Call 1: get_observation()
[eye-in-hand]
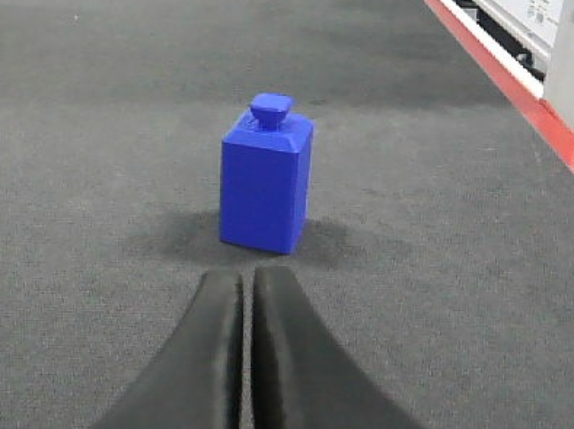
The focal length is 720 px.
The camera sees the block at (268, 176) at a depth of 40.9 centimeters.
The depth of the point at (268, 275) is 12.0 centimeters.
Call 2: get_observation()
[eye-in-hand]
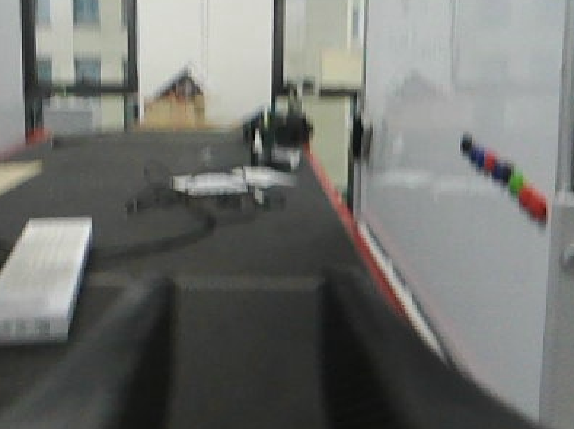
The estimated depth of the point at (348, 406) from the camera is 10.5 centimeters.
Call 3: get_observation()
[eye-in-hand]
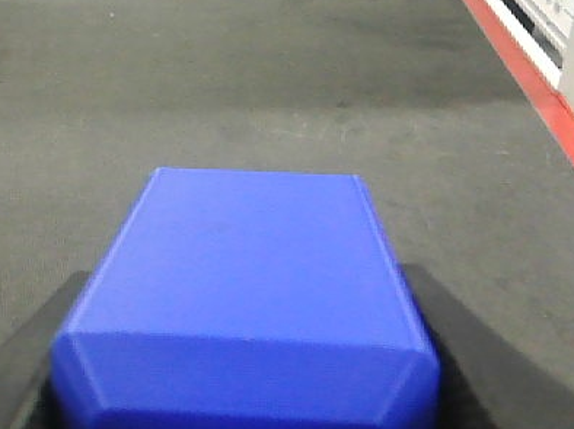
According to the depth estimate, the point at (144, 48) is 80.8 centimeters from the camera.
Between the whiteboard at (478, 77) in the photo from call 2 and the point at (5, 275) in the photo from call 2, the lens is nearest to the whiteboard at (478, 77) in the photo from call 2.
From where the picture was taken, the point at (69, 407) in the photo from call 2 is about 7.9 centimeters away.
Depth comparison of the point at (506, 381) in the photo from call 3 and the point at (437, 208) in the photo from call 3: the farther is the point at (437, 208) in the photo from call 3.
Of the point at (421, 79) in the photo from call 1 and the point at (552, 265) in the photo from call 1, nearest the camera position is the point at (552, 265) in the photo from call 1.
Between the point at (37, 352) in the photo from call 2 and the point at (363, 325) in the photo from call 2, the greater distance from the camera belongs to the point at (37, 352) in the photo from call 2.
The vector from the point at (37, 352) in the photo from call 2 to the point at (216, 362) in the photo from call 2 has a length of 28.0 centimeters.
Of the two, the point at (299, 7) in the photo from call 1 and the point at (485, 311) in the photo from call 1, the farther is the point at (299, 7) in the photo from call 1.
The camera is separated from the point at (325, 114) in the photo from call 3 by 68.6 centimeters.
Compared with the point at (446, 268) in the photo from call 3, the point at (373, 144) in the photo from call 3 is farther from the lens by 13.1 centimeters.
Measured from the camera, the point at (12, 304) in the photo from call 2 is 119.1 centimeters away.
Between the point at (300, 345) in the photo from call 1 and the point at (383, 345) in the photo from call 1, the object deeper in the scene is the point at (383, 345) in the photo from call 1.
